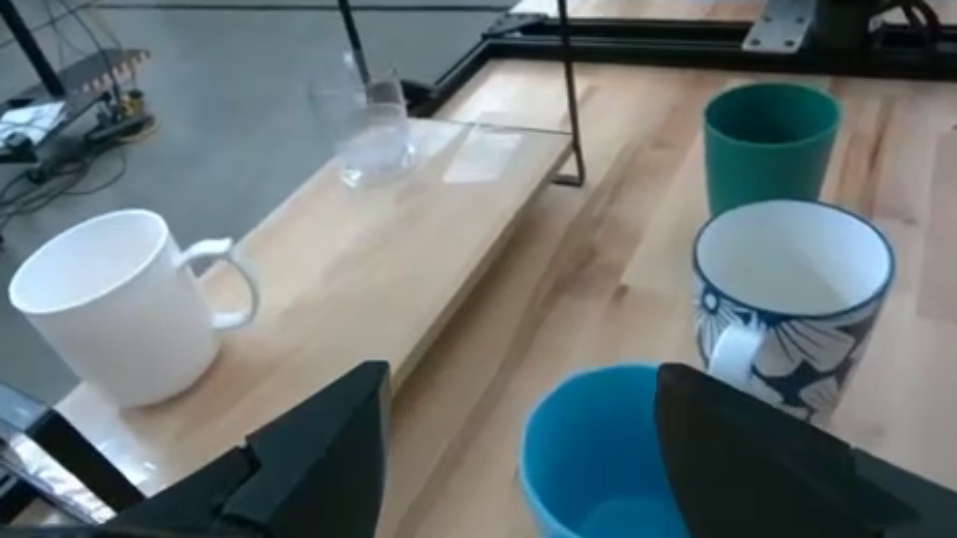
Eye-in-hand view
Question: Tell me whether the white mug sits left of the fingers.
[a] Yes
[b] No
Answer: a

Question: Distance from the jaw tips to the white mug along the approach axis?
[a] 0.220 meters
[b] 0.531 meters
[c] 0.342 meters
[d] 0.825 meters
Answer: a

